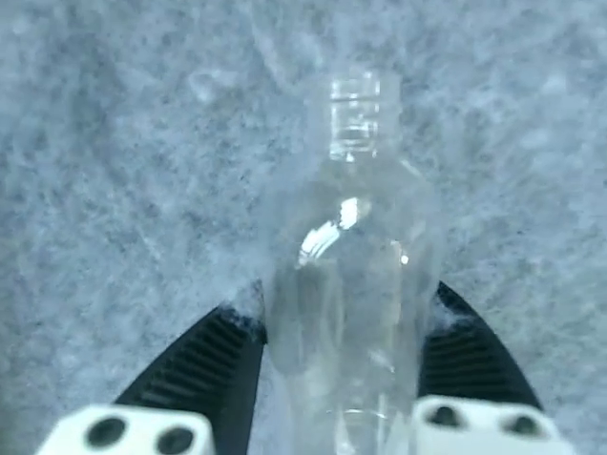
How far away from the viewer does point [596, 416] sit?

144 mm.

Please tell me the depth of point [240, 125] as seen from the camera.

Its depth is about 105 mm.

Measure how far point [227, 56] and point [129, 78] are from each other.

The distance is about 24 mm.

